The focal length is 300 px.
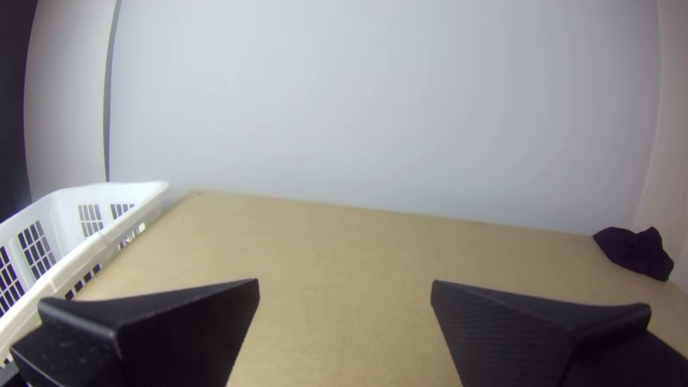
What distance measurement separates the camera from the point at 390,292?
1.065ft

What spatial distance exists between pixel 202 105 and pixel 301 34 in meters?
0.282

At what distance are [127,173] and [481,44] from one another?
3.210 ft

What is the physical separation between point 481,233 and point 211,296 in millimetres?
550

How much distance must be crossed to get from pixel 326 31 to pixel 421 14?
0.708 ft

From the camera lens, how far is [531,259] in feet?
1.448

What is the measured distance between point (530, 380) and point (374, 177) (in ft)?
2.093

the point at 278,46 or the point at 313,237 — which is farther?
the point at 278,46

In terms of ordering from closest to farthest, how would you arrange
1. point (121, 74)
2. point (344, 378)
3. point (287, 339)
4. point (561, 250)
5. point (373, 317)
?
point (344, 378)
point (287, 339)
point (373, 317)
point (561, 250)
point (121, 74)

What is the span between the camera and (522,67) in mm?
589

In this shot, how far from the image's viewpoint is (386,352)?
9.27 inches

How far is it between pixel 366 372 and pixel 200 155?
2.062 feet

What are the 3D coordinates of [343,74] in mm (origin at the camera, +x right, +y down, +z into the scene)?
(-1, -260, 607)

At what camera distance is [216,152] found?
65.8cm

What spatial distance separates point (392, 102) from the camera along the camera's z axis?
62.5 centimetres

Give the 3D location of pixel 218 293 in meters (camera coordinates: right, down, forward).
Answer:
(-0.036, 0.028, 0.075)

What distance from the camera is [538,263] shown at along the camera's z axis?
16.97 inches

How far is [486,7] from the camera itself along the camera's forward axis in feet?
1.789

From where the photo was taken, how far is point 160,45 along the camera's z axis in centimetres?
57.3

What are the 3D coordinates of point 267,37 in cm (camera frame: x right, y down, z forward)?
(-16.9, -35.1, 57.9)

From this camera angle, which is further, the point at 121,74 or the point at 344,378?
the point at 121,74

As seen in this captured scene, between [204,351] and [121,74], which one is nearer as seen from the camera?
[204,351]

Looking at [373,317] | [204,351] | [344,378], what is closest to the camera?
[204,351]
